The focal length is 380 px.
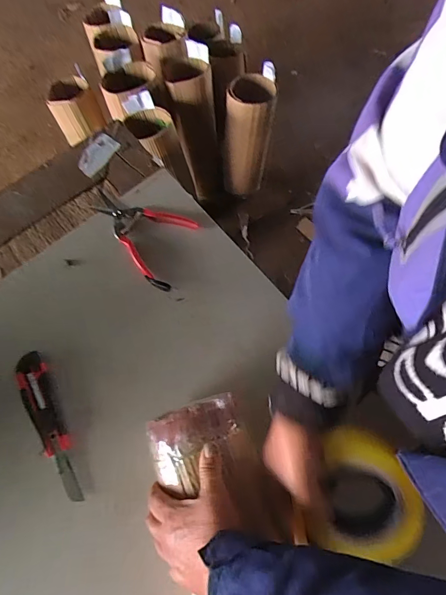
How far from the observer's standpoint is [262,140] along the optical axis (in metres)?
1.12

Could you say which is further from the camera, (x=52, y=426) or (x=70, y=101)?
(x=70, y=101)

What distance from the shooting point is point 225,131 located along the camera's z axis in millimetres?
1221

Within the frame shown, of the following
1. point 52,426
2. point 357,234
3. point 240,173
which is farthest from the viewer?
point 240,173

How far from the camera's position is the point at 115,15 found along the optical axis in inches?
41.03

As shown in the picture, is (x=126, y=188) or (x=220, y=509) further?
(x=126, y=188)

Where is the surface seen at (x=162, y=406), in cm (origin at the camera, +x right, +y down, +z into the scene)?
(-8.7, 15.5, 54.4)

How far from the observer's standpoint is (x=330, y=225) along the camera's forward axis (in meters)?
0.32

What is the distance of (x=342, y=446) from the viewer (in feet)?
1.31

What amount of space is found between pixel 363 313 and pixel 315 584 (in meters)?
0.21

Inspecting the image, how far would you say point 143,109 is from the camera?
1.01 metres

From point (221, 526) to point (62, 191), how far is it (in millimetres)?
624

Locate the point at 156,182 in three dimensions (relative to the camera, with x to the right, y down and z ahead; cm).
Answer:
(-11.2, -19.3, 64.0)

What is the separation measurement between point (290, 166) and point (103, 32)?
75.8cm

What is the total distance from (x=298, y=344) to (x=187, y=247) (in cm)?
29.2

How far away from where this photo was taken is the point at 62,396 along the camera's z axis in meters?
0.53

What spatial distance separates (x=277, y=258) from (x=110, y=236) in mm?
873

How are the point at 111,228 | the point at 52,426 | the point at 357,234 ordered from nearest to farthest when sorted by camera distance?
1. the point at 357,234
2. the point at 52,426
3. the point at 111,228

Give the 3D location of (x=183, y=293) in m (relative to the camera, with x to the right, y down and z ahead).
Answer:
(-0.061, -0.006, 0.584)

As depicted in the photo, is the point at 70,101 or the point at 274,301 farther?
the point at 70,101

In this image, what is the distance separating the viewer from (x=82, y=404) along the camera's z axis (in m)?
0.53

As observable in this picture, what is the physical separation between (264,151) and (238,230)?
28.3 centimetres

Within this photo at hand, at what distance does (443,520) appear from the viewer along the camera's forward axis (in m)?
0.17
